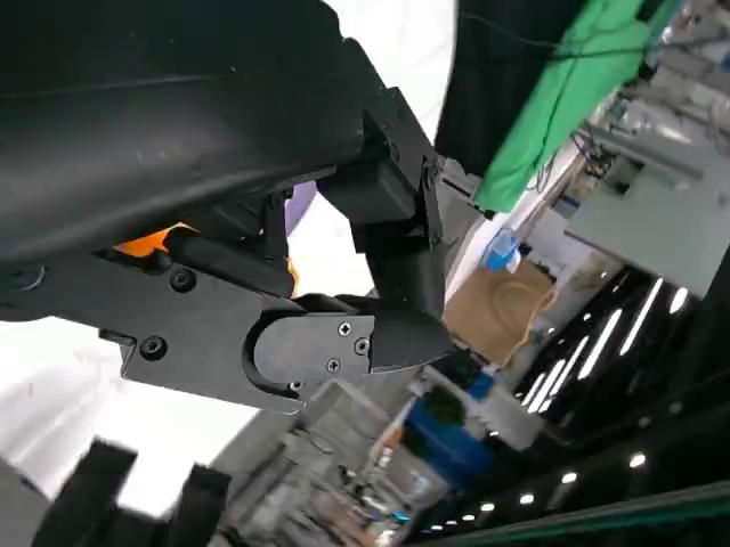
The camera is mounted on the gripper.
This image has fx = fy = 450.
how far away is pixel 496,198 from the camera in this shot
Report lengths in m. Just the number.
0.836
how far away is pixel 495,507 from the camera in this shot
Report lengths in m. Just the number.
4.957
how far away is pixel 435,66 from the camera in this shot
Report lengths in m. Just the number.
0.500
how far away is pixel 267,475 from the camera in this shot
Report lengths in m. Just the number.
3.555
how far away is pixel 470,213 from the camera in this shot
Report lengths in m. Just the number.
0.947
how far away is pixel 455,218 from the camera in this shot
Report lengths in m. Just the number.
0.988
